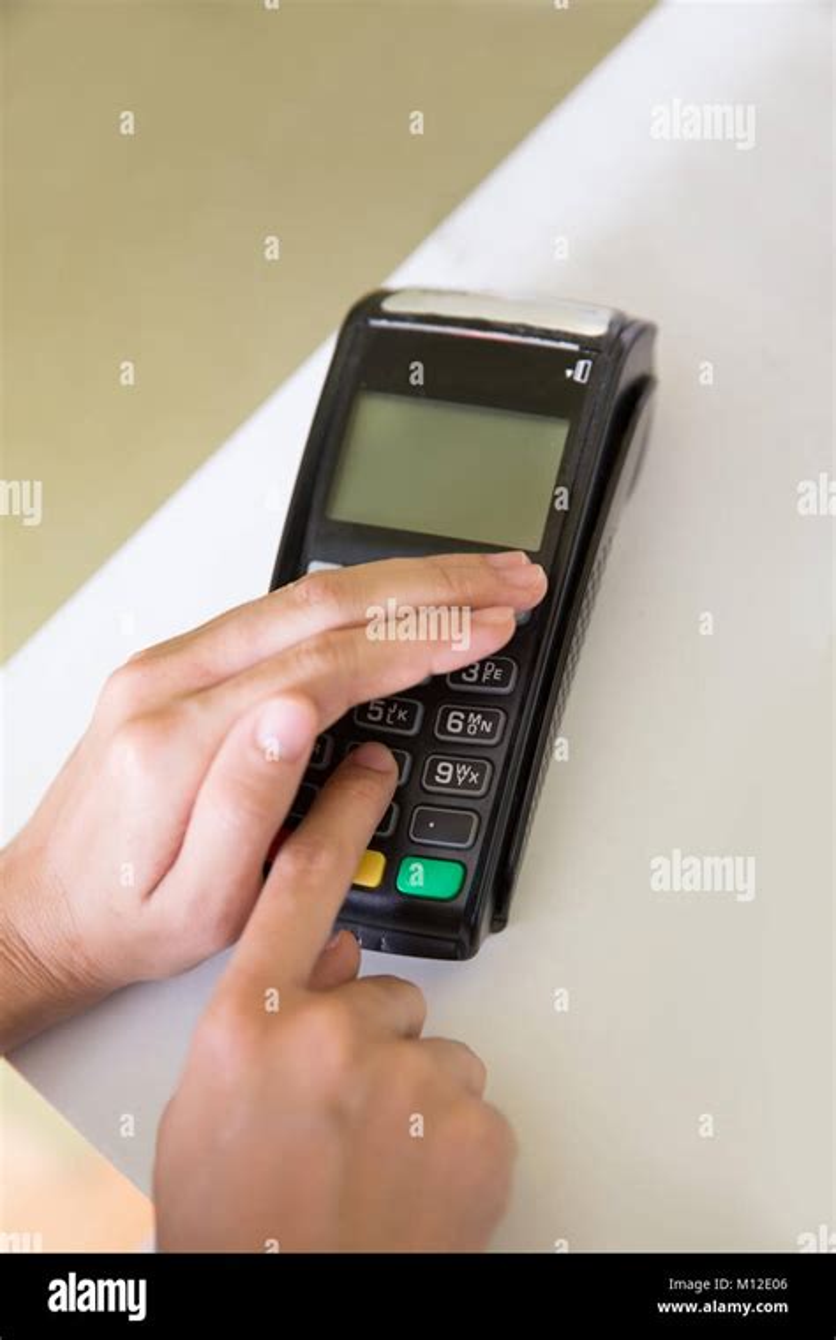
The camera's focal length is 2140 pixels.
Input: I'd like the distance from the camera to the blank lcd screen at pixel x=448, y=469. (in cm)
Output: Roughly 52.8 centimeters.
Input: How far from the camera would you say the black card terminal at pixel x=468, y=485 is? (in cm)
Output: Roughly 52.5 centimeters.
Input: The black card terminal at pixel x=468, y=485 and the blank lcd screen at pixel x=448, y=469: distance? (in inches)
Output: Roughly 0.3 inches.
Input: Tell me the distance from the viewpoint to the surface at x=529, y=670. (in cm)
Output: Roughly 50.4 centimeters.
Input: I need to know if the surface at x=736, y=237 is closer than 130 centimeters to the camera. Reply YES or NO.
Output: YES.
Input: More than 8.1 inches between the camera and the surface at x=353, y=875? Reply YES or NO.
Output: YES.
